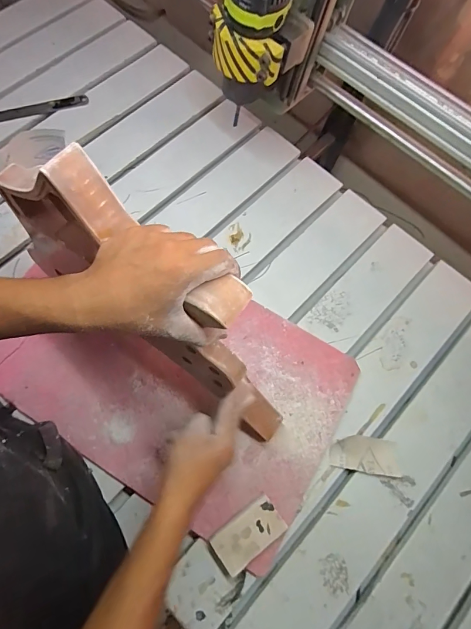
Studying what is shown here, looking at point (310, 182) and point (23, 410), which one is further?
point (310, 182)

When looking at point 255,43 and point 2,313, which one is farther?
point 255,43

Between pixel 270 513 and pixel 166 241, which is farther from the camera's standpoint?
pixel 270 513

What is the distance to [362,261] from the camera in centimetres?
68.9

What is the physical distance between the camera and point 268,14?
448 mm

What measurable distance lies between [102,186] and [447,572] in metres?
0.651

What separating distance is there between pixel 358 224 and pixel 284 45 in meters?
0.328

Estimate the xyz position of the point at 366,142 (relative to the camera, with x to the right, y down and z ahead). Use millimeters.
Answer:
(270, -371, 832)

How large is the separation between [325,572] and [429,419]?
0.876 feet

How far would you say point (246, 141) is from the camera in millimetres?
735

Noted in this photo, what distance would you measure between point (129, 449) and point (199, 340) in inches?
10.90

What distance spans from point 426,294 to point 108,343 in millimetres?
538

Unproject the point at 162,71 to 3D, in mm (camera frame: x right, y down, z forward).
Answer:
(-160, -511, 758)

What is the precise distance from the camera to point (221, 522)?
20.15 inches

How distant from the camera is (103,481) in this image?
20.35 inches

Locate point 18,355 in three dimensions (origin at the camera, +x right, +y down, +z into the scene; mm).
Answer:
(-338, 60, 538)

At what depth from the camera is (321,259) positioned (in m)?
0.681

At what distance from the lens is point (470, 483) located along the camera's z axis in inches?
23.26

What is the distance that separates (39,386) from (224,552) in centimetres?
34.7

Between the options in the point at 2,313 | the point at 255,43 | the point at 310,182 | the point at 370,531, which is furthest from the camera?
the point at 310,182

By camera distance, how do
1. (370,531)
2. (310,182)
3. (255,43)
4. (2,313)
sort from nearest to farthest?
(2,313) → (255,43) → (370,531) → (310,182)

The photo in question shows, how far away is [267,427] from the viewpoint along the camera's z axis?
1.728 ft

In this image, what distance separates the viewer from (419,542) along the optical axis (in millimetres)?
556
